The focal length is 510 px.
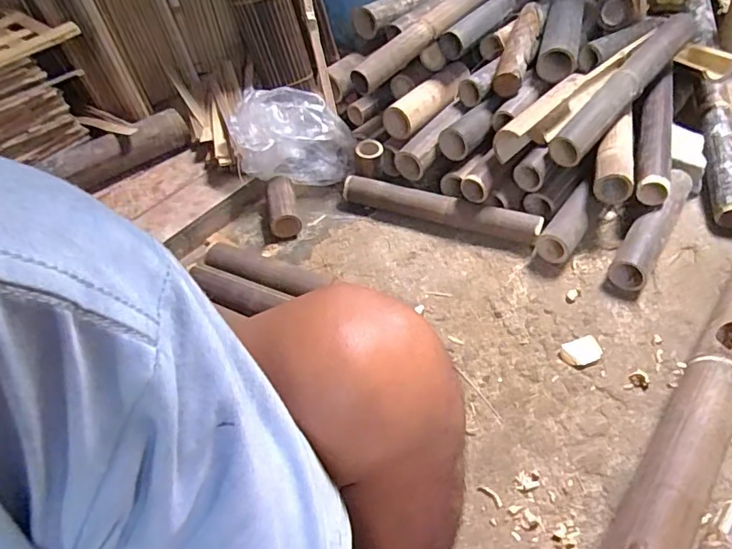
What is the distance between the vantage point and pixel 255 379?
23.6 centimetres

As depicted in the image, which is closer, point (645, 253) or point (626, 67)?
point (645, 253)

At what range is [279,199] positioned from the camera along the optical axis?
0.993 m

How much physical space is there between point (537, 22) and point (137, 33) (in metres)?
0.925

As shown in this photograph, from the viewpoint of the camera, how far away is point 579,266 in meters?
0.920

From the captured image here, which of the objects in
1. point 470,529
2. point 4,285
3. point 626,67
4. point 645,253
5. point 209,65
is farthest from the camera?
point 209,65

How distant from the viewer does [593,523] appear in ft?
2.079

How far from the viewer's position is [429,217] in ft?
3.271

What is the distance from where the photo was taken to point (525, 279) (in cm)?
91.2

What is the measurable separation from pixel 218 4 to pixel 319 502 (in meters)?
1.207

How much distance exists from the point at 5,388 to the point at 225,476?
87 millimetres

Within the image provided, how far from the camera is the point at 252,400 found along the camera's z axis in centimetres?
23.2

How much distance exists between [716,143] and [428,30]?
0.626m

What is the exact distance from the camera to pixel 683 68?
1102mm

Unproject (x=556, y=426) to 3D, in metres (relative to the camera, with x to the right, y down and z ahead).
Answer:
(0.276, 0.219, 0.723)

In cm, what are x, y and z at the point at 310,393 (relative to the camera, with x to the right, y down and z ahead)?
(-2.8, 6.2, 27.1)

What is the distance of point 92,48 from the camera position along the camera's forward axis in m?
1.135

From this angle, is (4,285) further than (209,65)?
No

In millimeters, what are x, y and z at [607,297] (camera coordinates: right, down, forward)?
(419, 40, 863)

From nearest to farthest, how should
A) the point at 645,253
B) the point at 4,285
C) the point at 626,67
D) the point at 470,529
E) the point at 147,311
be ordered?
the point at 4,285
the point at 147,311
the point at 470,529
the point at 645,253
the point at 626,67

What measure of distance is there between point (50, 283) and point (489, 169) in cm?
88.7

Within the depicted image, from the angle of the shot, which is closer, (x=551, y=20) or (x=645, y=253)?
(x=645, y=253)

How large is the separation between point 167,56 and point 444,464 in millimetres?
1275
